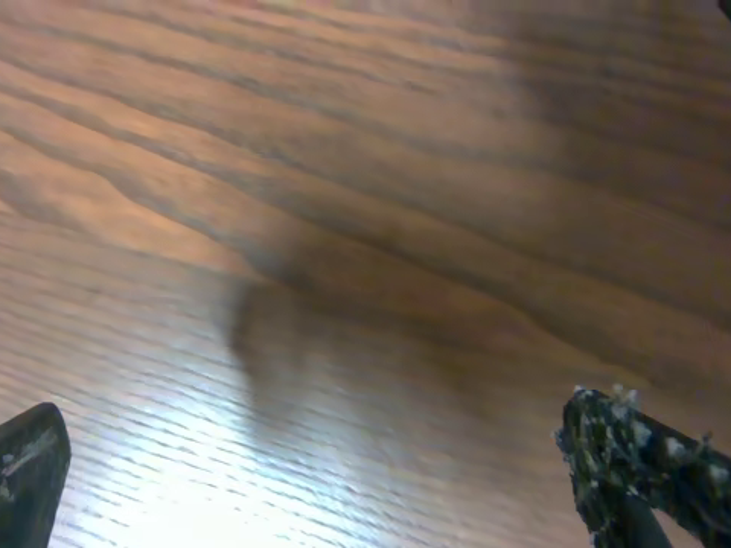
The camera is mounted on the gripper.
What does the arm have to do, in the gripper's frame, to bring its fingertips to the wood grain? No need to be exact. left: 1 cm, up: 2 cm and forward: 7 cm
